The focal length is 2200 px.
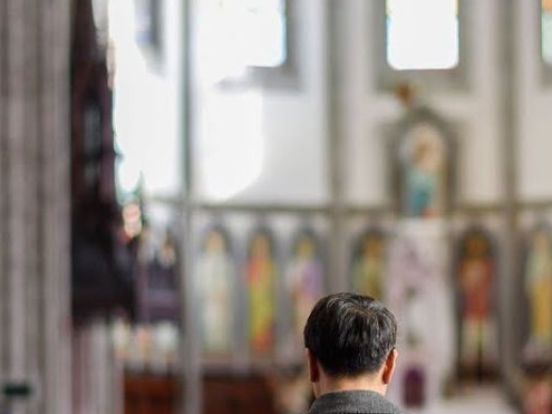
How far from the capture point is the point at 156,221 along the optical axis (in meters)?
32.4

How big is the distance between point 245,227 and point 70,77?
852cm

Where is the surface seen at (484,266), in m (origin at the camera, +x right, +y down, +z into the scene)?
(3.27, 0.93, 34.40)

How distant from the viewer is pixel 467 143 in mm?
34830

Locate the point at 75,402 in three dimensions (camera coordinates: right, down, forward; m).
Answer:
(-2.52, 2.45, 27.65)

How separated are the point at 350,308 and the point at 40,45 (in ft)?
64.9

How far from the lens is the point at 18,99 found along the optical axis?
24.2 metres

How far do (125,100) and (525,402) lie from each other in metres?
7.38

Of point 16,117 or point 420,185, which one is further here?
point 420,185

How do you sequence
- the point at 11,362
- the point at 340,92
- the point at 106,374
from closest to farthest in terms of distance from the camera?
the point at 11,362
the point at 106,374
the point at 340,92

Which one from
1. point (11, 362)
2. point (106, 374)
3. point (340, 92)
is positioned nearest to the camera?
point (11, 362)

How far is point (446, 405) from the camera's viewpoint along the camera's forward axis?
3241 cm

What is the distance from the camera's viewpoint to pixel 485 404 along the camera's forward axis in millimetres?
32611

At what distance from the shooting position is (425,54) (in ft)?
116

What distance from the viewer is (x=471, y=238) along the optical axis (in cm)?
3448

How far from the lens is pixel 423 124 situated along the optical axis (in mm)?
34734

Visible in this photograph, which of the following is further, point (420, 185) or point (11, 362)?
point (420, 185)

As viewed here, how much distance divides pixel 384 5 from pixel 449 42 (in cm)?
122

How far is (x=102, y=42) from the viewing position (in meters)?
26.5

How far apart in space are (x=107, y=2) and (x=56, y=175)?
648 centimetres

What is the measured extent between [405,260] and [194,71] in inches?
172

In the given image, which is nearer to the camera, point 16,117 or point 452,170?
point 16,117

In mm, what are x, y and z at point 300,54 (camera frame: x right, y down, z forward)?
(391, -2428, 34975)
